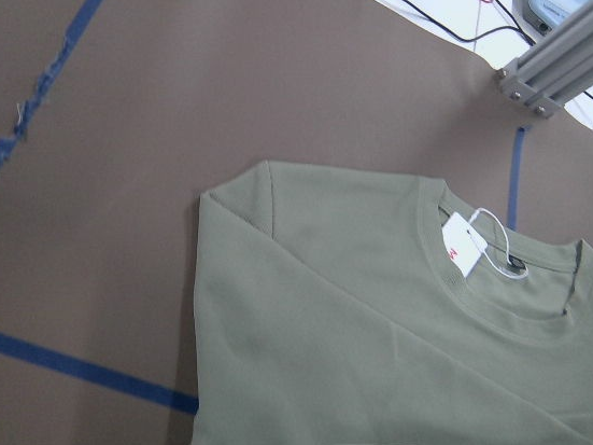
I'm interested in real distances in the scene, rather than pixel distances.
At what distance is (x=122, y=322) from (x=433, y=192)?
0.915 feet

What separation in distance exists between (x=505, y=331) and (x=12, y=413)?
364mm

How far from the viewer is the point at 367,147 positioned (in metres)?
0.431

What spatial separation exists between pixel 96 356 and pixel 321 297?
15.5 cm

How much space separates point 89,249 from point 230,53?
7.73 inches

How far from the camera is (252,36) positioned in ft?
1.391

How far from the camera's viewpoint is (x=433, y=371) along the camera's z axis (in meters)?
0.378

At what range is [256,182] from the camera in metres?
0.377

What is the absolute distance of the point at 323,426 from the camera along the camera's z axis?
1.080 feet

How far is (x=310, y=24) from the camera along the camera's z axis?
45.5 centimetres

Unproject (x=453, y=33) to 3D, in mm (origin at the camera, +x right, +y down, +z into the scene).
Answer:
(219, -262, 704)

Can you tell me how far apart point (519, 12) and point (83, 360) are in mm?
792

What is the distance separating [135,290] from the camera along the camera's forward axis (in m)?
0.316

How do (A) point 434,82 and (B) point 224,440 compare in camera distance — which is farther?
(A) point 434,82

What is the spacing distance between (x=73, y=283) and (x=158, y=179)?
3.54 inches

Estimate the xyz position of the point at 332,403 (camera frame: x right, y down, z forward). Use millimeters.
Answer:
(24, 123, 337)

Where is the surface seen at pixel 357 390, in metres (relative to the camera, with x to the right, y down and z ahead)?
(0.043, 0.118, 0.348)

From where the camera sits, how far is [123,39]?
375 millimetres

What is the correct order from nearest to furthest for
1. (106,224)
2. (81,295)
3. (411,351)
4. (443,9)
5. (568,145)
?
(81,295), (106,224), (411,351), (568,145), (443,9)

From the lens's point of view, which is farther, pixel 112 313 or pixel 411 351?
pixel 411 351

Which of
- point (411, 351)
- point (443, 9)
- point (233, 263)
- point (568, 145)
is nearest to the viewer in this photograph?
point (233, 263)

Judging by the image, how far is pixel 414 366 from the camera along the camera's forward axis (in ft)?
1.224

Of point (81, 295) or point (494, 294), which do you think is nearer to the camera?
point (81, 295)
